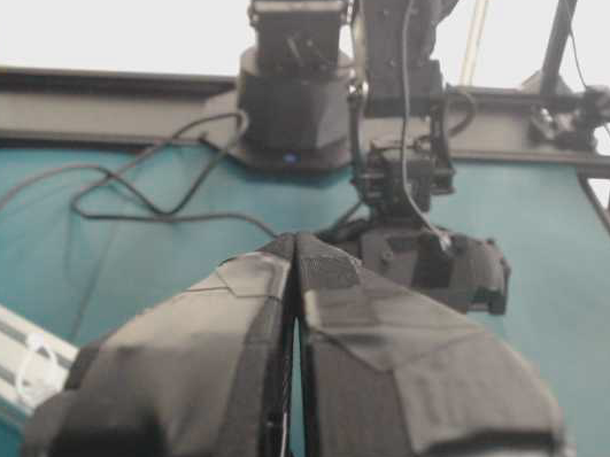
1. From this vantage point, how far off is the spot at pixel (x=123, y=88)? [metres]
0.938 metres
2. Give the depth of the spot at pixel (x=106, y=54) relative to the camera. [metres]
1.502 metres
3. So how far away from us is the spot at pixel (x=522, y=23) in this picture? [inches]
58.1 inches
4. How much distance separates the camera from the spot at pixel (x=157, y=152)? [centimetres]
80.0 centimetres
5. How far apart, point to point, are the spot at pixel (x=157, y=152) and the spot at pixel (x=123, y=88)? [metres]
0.183 metres
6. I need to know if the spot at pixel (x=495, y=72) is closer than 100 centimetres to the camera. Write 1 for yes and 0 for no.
0
